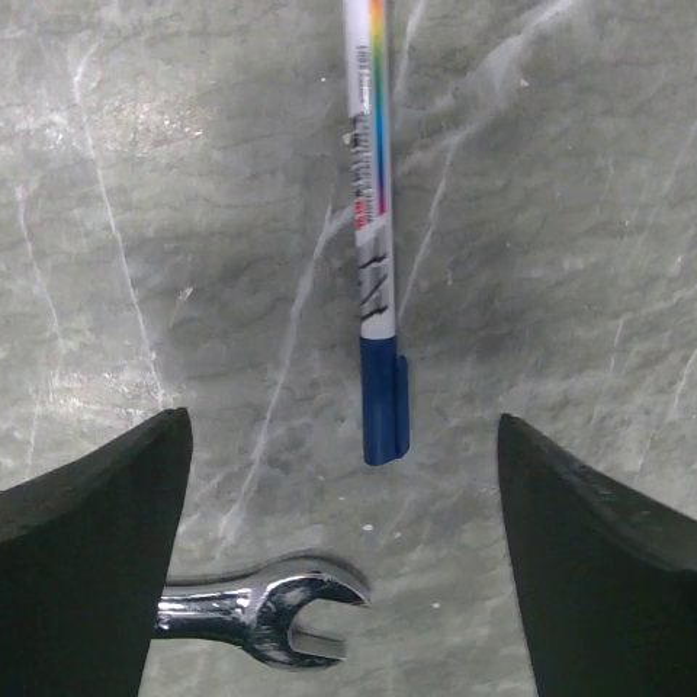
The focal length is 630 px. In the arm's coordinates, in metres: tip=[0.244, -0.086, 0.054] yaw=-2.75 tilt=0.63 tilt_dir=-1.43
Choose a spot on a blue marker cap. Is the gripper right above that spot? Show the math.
Blue marker cap: at (386, 373)
Spot straight below the gripper: (324, 368)
Offset right in the image ≈ 0.019 m
Offset up in the image ≈ -0.001 m
Image right, in the arm's axes = (cos(yaw), sin(yaw)) = (cos(-2.75), sin(-2.75)) = (-0.924, -0.382)
Image up, in the arm's axes = (-sin(yaw), cos(yaw)) = (0.382, -0.924)
Move = offset right · image right + offset up · image up = 0.019 · (-0.924, -0.382) + (-0.001) · (0.382, -0.924) = (-0.018, -0.006) m
Target = tip + move = (0.244, -0.086) + (-0.018, -0.006) = (0.226, -0.092) m
Distance to move = √((-0.018)² + (-0.006)²) = 0.019 m
Lined up (within 0.02 m)? 0.019 < 0.02, so yes
